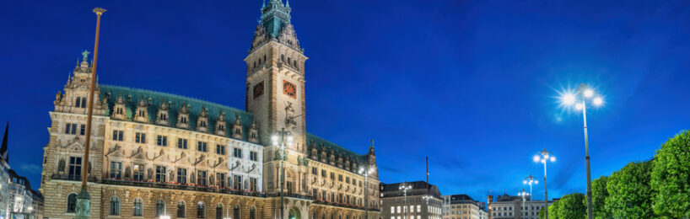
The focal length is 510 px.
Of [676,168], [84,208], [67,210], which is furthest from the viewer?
[67,210]

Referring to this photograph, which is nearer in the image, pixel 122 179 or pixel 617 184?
pixel 617 184

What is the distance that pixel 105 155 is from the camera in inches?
2894

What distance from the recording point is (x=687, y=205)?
3622 cm

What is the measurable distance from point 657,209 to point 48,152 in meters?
70.1

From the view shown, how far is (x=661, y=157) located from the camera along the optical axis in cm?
4025

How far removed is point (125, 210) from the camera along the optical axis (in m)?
73.4

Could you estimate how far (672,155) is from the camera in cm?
3853

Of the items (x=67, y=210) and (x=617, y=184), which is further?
(x=67, y=210)

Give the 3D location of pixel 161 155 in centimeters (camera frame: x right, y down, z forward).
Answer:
(-2849, 714, 7950)

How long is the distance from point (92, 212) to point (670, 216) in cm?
6699

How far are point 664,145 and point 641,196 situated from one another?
10537 mm

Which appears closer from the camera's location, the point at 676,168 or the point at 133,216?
the point at 676,168

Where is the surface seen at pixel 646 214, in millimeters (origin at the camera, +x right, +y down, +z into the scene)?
(28384, 9885, 48188)

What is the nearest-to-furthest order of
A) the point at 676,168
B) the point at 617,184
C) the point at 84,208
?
the point at 84,208, the point at 676,168, the point at 617,184

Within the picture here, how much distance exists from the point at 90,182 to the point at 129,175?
20.4 ft

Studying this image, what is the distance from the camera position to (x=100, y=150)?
7212cm

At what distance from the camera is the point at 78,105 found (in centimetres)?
7194

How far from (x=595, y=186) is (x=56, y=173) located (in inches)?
2839

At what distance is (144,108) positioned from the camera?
7956cm

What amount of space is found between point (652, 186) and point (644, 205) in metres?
8.28

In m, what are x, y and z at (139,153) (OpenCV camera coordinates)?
(-30.87, 6.66, 76.94)

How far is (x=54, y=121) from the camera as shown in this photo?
69688mm
